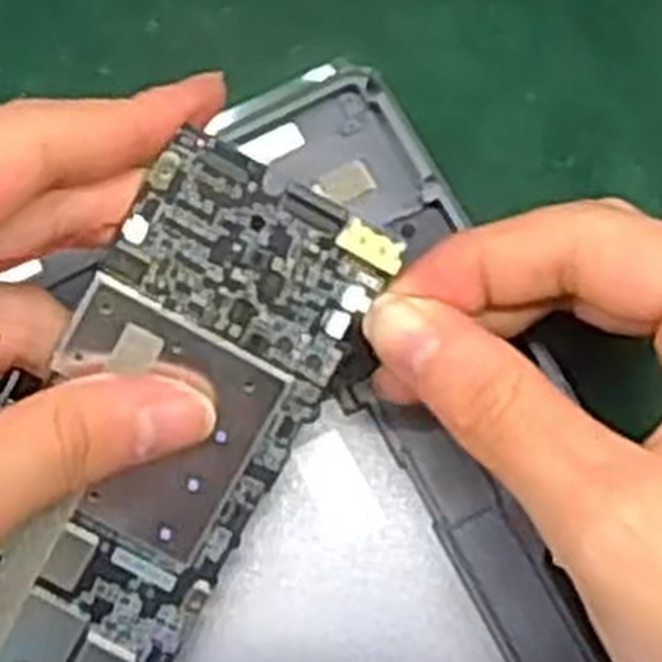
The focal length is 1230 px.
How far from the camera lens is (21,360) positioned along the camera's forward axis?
0.216 metres

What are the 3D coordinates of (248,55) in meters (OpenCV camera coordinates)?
(-0.020, -0.067, 0.296)

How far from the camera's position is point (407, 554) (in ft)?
0.816

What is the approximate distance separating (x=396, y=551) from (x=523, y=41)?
5.13 inches

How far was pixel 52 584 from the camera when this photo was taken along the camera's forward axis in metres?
0.220

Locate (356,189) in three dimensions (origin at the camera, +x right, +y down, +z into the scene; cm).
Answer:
(0.5, -3.0, 26.3)

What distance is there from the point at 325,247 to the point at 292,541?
0.065 metres

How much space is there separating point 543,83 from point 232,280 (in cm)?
12.2

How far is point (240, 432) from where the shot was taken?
0.714 feet

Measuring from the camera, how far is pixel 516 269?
21.7 cm

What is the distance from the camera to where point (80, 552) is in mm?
220

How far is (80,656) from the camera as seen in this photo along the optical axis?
0.732 ft

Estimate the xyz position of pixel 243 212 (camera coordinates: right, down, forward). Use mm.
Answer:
(-15, -20, 212)

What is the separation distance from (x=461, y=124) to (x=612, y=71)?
0.130 feet

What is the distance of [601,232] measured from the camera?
0.211 metres

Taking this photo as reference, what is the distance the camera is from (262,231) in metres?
0.213
